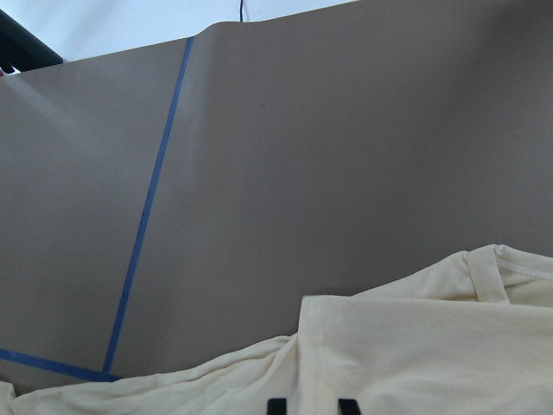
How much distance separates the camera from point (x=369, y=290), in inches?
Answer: 12.2 inches
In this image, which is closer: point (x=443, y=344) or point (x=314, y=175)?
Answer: point (x=443, y=344)
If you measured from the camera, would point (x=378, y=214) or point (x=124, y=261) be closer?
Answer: point (x=378, y=214)
